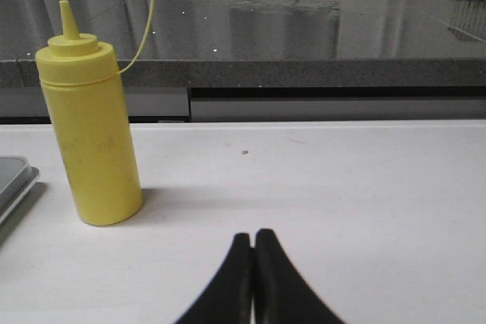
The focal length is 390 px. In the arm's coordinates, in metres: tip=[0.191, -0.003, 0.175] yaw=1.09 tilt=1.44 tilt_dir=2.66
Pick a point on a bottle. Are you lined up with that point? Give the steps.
Bottle: pixel (90, 134)
Spot straight below the gripper: below the picture
Gap right in the picture ≈ -0.141 m
Gap up in the picture ≈ 0.213 m
Picture right, in the arm's axes = (cos(yaw), sin(yaw)) = (cos(1.09), sin(1.09)) = (0.462, 0.887)
Picture up, in the arm's axes = (-sin(yaw), cos(yaw)) = (-0.887, 0.462)
Move = gap right · picture right + gap up · picture up = -0.141 · (0.462, 0.887) + 0.213 · (-0.887, 0.462) = (-0.254, -0.027) m
New position = tip + move = (0.191, -0.003) + (-0.254, -0.027) = (-0.063, -0.030) m
Length of the move = √((-0.254)² + (-0.027)²) = 0.255 m
Lined up (within 0.02 m)? 0.255 ≥ 0.02, so no
